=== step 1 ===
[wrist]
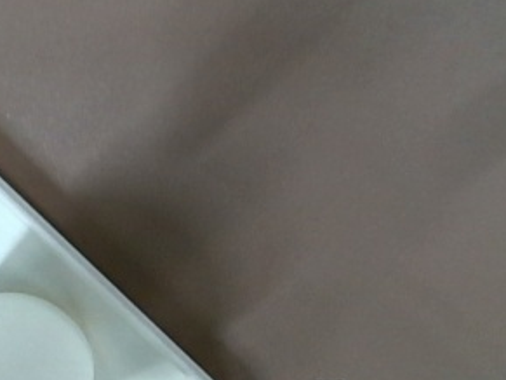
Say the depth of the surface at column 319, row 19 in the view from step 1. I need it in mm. approx. 208 mm
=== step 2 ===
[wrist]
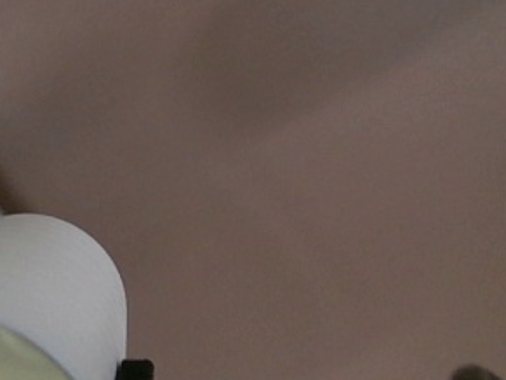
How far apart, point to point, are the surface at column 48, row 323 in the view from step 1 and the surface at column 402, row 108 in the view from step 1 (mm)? approx. 137 mm
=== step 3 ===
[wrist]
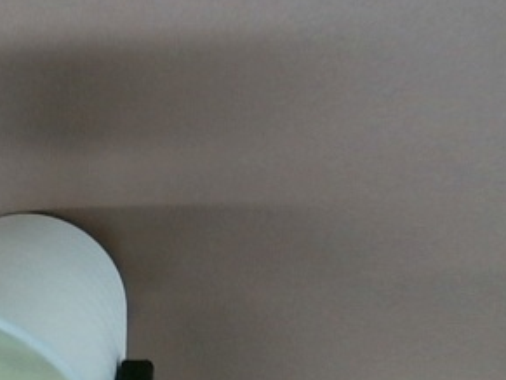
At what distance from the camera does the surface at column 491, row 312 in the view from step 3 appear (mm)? approx. 206 mm
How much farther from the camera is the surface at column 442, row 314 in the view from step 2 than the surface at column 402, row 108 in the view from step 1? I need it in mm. 152 mm
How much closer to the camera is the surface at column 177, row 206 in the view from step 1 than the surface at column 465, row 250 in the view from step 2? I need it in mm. 122 mm
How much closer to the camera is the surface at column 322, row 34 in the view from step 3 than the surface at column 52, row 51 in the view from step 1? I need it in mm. 34 mm
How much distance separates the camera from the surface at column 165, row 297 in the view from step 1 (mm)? approx. 244 mm
